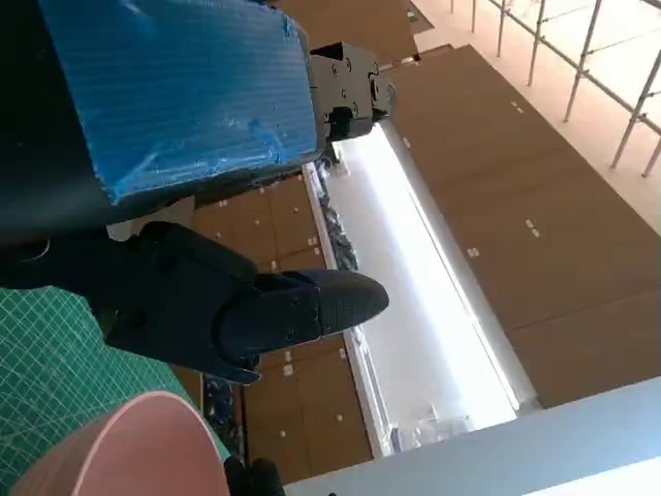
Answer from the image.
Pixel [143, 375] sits 44.1 cm from the camera.
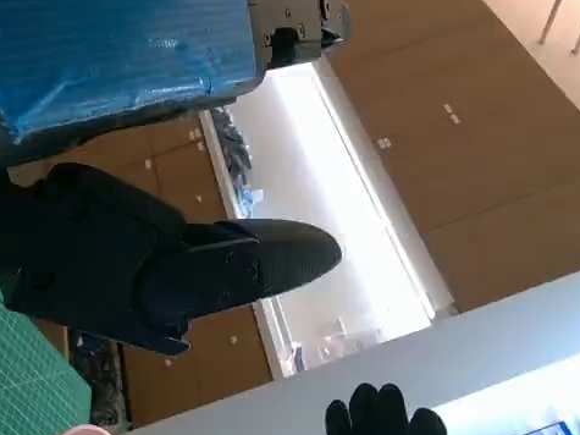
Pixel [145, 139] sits 235.8 cm from the camera.
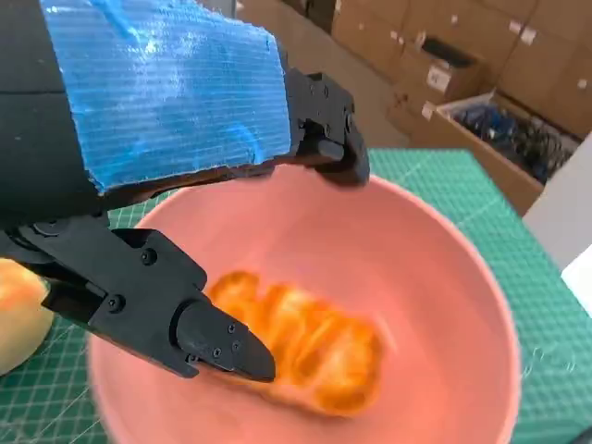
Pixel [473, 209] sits 38.0 cm from the camera.
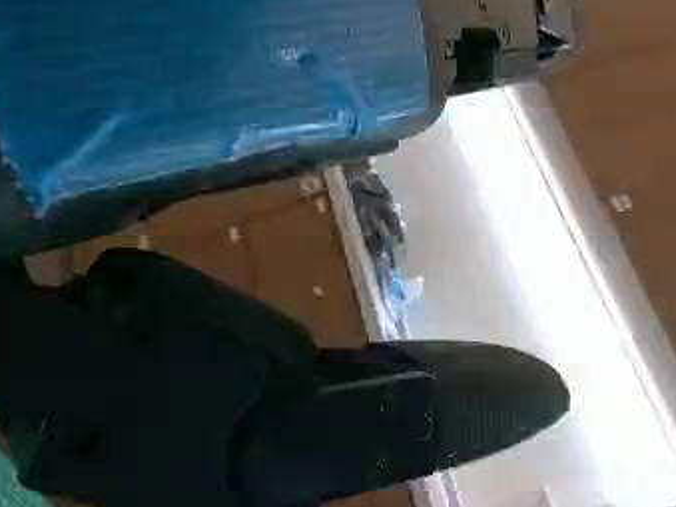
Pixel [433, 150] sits 281.9 cm from the camera.
